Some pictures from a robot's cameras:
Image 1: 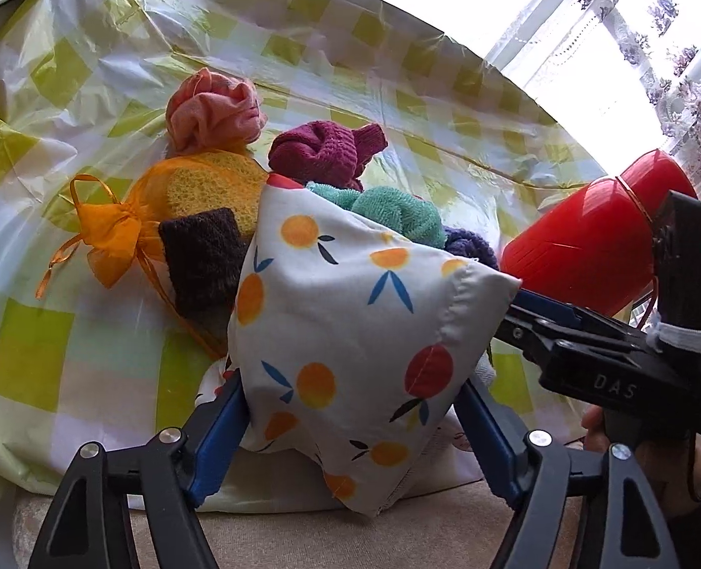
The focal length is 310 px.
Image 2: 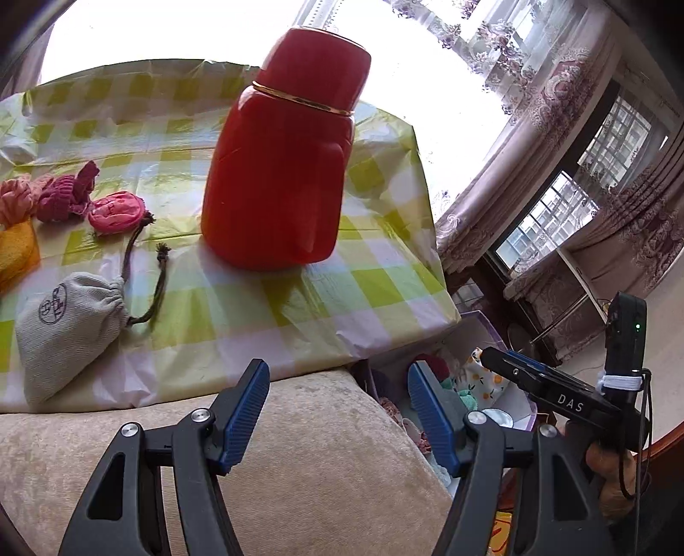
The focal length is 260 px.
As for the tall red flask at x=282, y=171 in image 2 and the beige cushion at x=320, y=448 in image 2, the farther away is the tall red flask.
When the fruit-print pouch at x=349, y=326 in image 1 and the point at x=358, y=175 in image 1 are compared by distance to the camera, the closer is the fruit-print pouch at x=349, y=326 in image 1.
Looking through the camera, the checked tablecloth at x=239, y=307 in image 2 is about 22.7 cm away.
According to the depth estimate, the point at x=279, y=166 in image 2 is 18.1 cm from the camera.
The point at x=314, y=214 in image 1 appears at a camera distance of 9.5 cm.
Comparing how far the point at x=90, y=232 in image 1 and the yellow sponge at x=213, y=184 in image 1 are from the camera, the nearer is the point at x=90, y=232 in image 1.
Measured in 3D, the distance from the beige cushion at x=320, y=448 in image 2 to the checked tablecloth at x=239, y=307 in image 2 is 14.5 cm.
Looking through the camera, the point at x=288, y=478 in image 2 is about 10.8 cm away.
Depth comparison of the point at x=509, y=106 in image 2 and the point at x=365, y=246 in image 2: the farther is the point at x=509, y=106 in image 2.
